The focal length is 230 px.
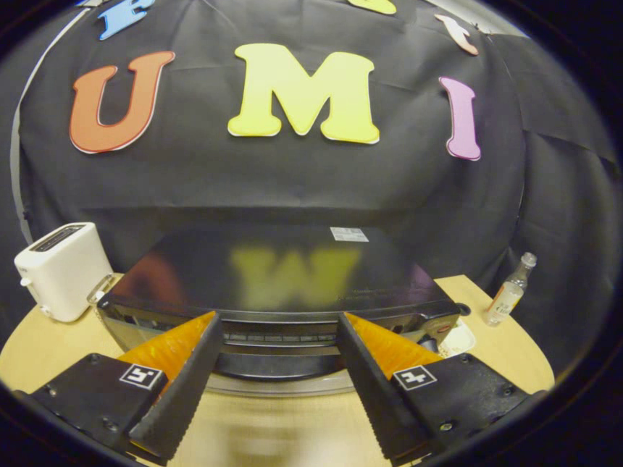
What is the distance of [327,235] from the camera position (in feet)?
1.076

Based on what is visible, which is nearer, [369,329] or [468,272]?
[369,329]

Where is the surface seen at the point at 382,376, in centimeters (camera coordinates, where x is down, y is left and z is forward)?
(6.8, -3.2, 7.6)

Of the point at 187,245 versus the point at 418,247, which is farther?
the point at 418,247

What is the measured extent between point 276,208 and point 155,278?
13.94 inches

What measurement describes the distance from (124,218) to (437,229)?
2.808ft

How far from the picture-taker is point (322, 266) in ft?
0.803

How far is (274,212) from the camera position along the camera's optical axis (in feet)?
1.683

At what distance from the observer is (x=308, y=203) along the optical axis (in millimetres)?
524

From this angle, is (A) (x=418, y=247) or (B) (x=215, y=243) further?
(A) (x=418, y=247)

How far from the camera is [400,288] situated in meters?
0.210

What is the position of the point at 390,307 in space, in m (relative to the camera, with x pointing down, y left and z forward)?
(0.072, -0.069, 0.183)

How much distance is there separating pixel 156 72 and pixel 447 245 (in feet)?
3.284

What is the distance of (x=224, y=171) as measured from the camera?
0.460 meters

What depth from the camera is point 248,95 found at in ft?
1.362

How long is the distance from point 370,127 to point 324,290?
47.7 centimetres

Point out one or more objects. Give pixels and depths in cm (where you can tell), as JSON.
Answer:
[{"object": "white toaster", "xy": [61, 270]}, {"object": "oven", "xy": [277, 283], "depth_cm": 20.6}, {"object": "small bottle", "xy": [507, 290]}]

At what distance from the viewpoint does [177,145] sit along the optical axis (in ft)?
1.347
